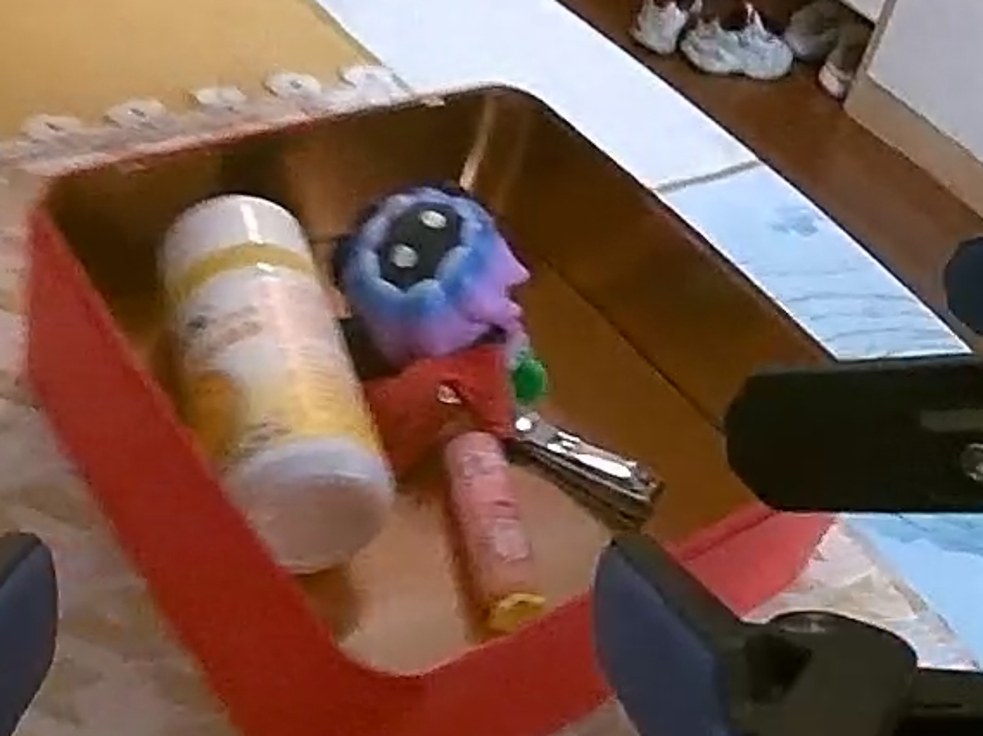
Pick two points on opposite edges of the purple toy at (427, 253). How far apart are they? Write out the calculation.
True size: about 5.1 cm
Edge pixels: (419, 187), (440, 358)
Size in the image = sqrt((440 - 419)^2 + (358 - 187)^2) = 172 px
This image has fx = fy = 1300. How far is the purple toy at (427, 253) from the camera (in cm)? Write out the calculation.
Depth = focal length * true size / size in the image = 1300 * 5.1 / 172 = 38.5 cm
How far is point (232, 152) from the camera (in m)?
0.384
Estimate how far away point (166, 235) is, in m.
0.377
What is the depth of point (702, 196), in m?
0.524
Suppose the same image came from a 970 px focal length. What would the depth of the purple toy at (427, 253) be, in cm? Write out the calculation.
Depth = focal length * true size / size in the image = 970 * 5.1 / 172 = 28.8 cm
